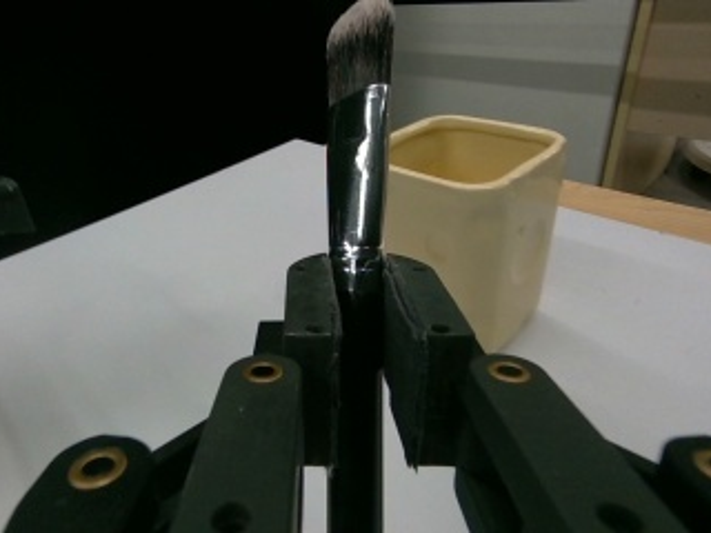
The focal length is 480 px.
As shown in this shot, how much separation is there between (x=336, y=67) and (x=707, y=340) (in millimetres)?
275

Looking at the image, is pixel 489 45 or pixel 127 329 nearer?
pixel 127 329

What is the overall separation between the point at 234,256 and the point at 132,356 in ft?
0.392

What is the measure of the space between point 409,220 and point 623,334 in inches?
5.79

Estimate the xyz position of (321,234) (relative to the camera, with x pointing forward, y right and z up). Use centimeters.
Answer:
(40.2, -2.9, 2.7)

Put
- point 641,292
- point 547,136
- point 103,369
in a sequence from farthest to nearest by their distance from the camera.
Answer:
point 641,292, point 103,369, point 547,136

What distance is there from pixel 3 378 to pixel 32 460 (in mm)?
79

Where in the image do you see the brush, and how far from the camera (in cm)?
(358, 134), 9.0 cm

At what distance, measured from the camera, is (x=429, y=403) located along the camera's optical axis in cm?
7.4

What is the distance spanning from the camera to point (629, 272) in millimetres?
330

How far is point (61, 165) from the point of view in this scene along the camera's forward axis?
88.4 centimetres

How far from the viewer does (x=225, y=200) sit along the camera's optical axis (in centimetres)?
47.2

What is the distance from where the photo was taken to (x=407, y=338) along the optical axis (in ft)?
0.253

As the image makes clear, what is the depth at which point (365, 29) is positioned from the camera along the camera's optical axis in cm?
9.0

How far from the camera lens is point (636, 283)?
1.047 ft

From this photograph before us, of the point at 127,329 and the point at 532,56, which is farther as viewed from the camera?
the point at 532,56

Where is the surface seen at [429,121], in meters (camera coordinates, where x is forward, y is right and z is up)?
(0.280, 0.042, 0.083)

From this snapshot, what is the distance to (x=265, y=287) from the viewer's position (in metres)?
0.343
